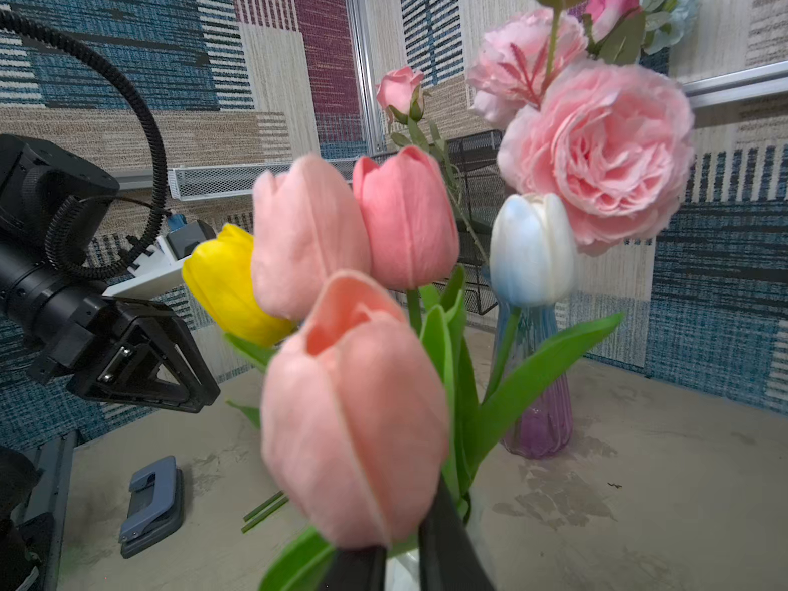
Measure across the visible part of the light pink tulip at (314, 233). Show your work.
Physical span ≈ 3.2 cm
Opposite edges: (252, 252), (362, 220)
Span in the image = √((362 - 252)² + (252 - 220)²) = 115 px
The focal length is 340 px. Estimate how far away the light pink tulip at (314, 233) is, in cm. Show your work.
Depth = focal length × physical span / span in the image = 340 × 3.2 / 115 = 9.5 cm
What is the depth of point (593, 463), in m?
0.407
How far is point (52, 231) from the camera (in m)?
0.259
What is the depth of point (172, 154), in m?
0.647
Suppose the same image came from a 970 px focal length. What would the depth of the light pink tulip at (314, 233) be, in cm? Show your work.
Depth = focal length × physical span / span in the image = 970 × 3.2 / 115 = 27.0 cm
